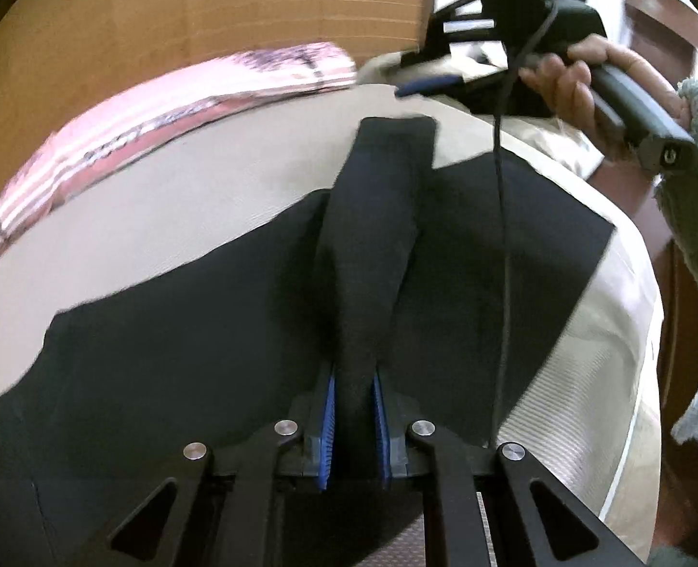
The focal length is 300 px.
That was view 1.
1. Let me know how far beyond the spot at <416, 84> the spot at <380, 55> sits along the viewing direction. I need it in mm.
352
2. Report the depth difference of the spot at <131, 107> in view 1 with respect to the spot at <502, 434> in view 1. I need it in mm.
151
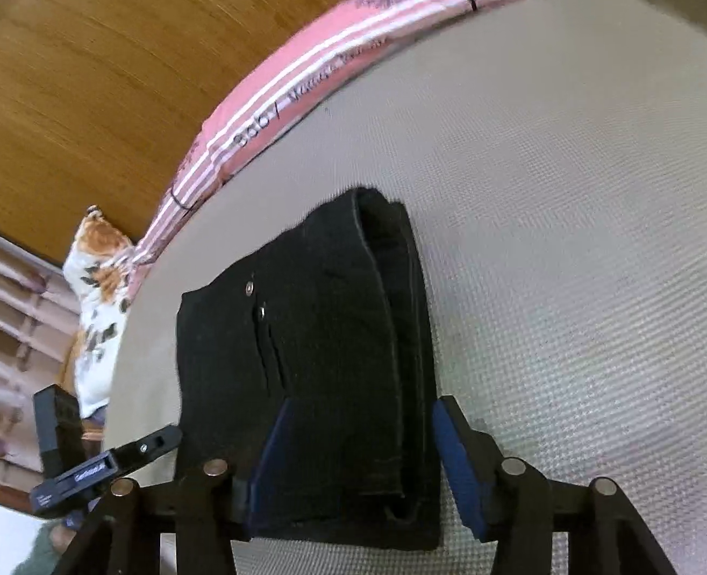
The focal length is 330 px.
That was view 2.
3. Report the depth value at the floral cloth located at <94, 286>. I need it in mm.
847
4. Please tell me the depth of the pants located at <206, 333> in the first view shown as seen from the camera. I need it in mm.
159
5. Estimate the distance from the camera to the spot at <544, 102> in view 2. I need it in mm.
182
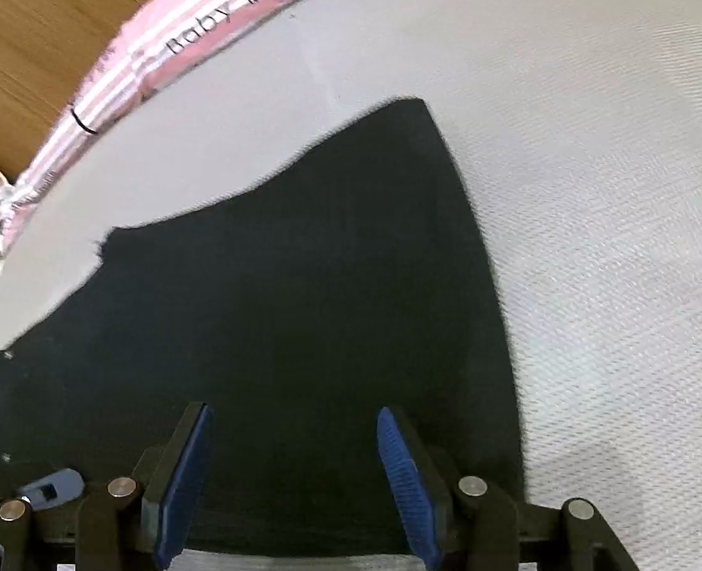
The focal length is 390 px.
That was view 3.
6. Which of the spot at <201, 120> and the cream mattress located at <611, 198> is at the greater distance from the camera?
spot at <201, 120>
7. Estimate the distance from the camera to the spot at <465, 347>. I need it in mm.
148
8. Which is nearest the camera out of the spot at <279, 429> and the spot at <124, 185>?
spot at <279, 429>
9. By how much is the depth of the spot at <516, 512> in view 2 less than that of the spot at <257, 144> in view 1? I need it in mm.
267
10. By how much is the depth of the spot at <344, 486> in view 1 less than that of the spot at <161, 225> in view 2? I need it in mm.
492
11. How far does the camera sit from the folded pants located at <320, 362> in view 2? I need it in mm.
169
